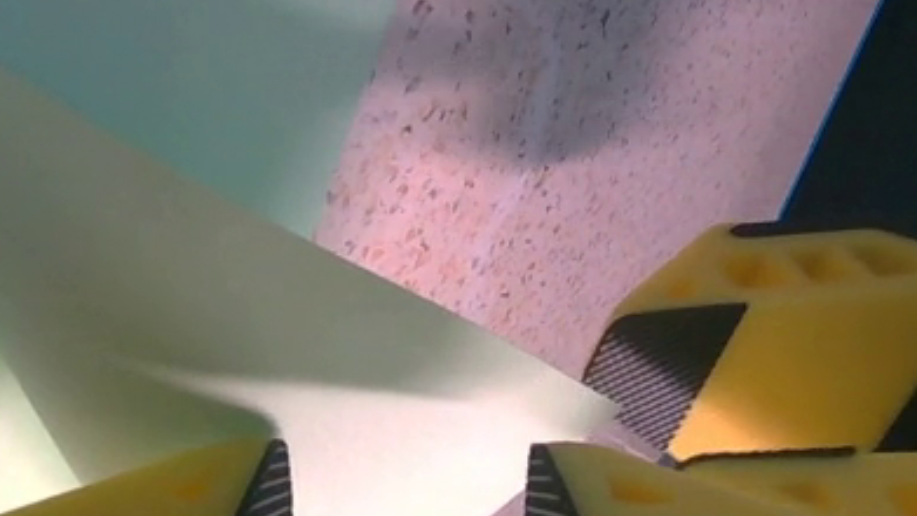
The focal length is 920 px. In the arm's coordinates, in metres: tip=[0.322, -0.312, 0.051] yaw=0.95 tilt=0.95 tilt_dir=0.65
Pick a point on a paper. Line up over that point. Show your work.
Paper: at (170, 322)
Where the gripper would land: (272, 386)
Gap right in the picture ≈ -0.007 m
Gap up in the picture ≈ 0.013 m
Picture right, in the arm's axes = (cos(yaw), sin(yaw)) = (cos(0.95), sin(0.95)) = (0.582, 0.813)
Picture up, in the arm's axes = (-sin(yaw), cos(yaw)) = (-0.813, 0.582)
Move = gap right × picture right + gap up × picture up = -0.007 × (0.582, 0.813) + 0.013 × (-0.813, 0.582) = (-0.015, 0.002) m
Goal = tip + move = (0.322, -0.312) + (-0.015, 0.002) = (0.307, -0.310) m
Distance to move = √((-0.015)² + 0.002²) = 0.015 m
Lined up before the move (within 0.02 m)? 0.015 < 0.02, so yes
